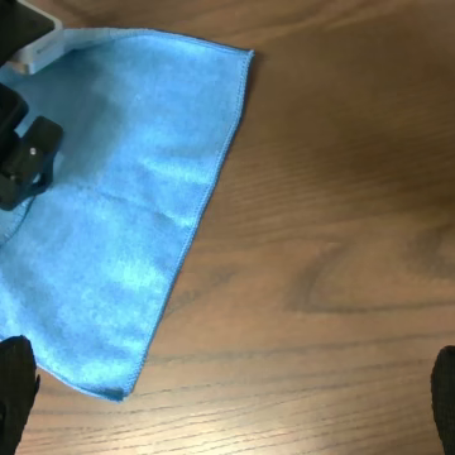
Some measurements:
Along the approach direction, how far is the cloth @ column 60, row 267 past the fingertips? 0.215 metres
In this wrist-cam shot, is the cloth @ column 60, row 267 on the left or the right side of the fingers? left
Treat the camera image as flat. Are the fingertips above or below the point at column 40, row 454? above
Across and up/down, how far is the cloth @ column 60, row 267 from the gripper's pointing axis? 0.140 metres left and 0.097 metres down
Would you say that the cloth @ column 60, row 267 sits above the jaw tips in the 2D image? yes
